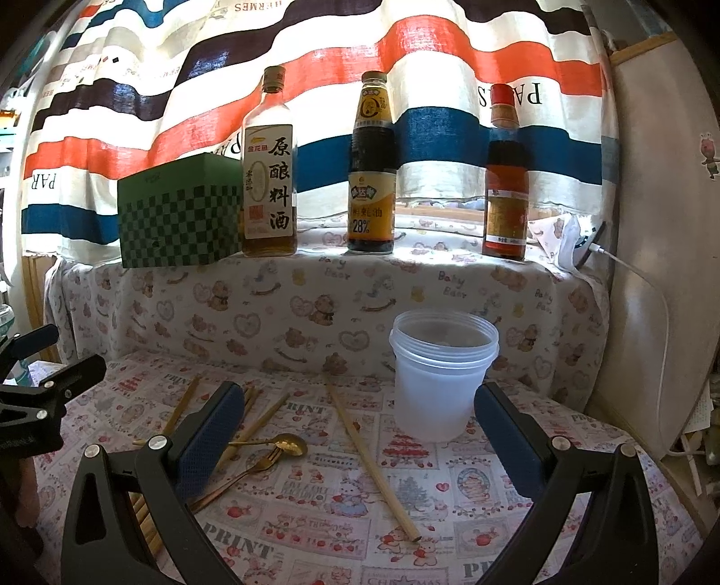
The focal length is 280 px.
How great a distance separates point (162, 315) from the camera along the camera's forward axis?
32.3 cm

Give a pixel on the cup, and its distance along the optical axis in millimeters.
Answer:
(443, 374), 199 millimeters

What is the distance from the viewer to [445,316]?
10.96 inches

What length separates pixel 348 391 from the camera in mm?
310

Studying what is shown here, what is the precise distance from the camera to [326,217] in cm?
36.4

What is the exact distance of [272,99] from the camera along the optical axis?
10.58 inches

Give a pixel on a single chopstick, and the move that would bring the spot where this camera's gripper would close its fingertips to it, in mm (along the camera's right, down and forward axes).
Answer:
(383,488), offset (17, 105, 49)

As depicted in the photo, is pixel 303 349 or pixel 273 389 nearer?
pixel 273 389

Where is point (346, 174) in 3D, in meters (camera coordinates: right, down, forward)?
(-0.017, -0.169, 0.335)

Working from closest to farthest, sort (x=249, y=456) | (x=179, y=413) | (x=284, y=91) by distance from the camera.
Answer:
1. (x=249, y=456)
2. (x=179, y=413)
3. (x=284, y=91)

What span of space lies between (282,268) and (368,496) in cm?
24.6

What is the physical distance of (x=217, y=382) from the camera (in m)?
0.305

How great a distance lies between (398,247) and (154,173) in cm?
34.4

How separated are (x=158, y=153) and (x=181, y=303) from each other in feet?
0.868

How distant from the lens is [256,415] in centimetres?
25.8

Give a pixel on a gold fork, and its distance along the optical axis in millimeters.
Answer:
[243, 475], 179 millimeters

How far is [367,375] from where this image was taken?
336 millimetres

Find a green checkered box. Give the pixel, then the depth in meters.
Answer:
[180, 212], 0.263 meters

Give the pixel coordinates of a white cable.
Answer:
(615,257)

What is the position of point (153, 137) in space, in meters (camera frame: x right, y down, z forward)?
(-0.359, -0.290, 0.312)

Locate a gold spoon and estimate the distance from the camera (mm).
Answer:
[279, 444], 206 mm

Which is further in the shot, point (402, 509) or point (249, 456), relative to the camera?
point (249, 456)

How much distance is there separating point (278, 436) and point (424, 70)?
40.2 cm
